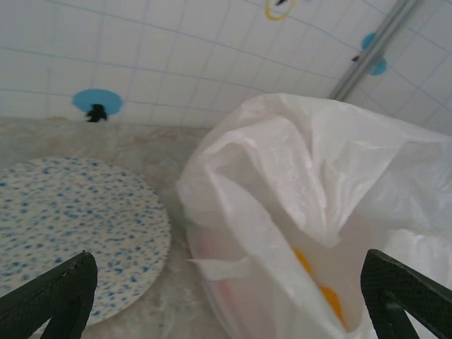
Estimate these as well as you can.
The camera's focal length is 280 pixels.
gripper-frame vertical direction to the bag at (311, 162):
down
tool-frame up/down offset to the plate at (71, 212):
down by 15.0 centimetres
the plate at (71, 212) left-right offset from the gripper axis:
left by 21.2 centimetres
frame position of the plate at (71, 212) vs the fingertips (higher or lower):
higher
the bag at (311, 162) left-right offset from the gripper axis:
right by 7.4 centimetres
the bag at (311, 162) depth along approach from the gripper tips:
15.2 centimetres
